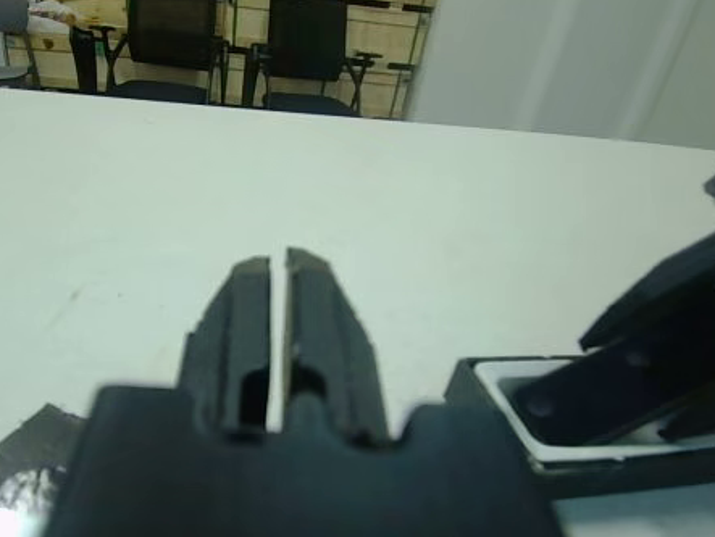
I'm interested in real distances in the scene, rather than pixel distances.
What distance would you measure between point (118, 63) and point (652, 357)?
265.1 cm

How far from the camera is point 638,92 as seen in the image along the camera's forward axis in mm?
2719

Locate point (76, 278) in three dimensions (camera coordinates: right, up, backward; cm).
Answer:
(-14.3, -0.4, -22.5)

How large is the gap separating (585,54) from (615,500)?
2849 millimetres

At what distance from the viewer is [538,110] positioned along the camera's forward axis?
270.9 centimetres

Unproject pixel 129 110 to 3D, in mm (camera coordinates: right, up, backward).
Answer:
(-265, 187, -537)

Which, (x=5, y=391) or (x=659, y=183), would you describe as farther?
(x=659, y=183)

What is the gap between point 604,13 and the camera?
2528 mm

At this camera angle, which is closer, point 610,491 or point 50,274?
point 610,491

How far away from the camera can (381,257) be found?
30.9 centimetres

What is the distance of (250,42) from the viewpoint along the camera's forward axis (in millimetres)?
2434

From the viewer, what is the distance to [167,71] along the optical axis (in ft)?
7.670

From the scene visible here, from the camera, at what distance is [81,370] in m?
0.170

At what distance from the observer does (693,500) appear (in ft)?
0.593

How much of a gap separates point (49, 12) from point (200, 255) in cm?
272.8

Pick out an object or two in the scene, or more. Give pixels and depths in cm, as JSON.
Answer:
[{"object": "box", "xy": [662, 463], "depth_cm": 17.4}]

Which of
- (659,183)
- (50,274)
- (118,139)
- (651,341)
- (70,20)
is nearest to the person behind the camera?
(651,341)

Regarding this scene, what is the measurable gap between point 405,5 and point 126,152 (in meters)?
2.421
